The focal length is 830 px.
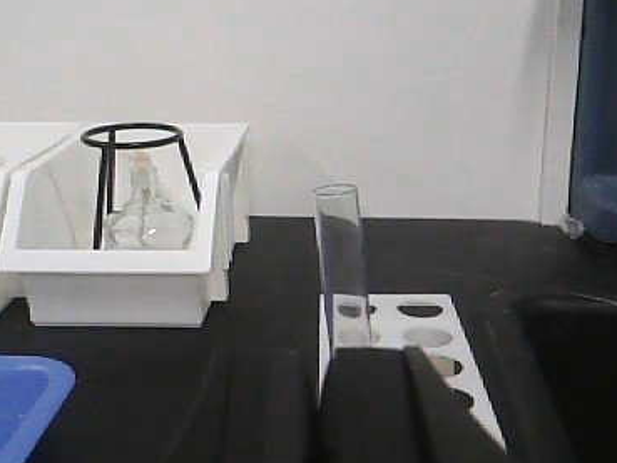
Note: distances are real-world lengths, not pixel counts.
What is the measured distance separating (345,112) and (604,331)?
0.33 m

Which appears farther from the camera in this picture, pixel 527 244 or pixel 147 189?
pixel 527 244

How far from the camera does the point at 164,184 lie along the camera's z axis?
693 mm

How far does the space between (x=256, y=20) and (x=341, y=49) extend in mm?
89

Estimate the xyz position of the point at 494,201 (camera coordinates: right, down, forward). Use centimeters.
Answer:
(19.2, -3.1, 84.8)

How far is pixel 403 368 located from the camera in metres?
0.11

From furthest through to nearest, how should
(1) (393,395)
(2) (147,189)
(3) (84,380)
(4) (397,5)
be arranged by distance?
(4) (397,5) > (2) (147,189) > (3) (84,380) > (1) (393,395)

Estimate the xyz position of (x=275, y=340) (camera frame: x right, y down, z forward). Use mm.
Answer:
(-24, 79, 601)

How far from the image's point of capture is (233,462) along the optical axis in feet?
0.29

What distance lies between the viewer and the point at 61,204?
67.7 centimetres

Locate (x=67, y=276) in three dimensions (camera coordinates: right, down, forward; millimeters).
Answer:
(-174, 33, 601)

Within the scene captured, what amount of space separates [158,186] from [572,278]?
0.36 m

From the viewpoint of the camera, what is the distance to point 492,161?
0.83 metres

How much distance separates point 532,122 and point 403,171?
0.14 meters

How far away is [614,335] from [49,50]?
59.8 centimetres

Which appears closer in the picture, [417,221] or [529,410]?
[529,410]

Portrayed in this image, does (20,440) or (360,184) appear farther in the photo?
(360,184)

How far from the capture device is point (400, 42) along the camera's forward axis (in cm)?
80.4

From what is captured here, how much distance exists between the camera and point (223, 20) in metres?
0.81

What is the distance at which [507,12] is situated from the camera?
787 mm

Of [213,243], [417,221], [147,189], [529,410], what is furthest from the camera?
[417,221]

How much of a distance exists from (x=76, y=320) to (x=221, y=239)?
123 millimetres

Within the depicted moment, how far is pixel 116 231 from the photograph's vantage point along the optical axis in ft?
2.16
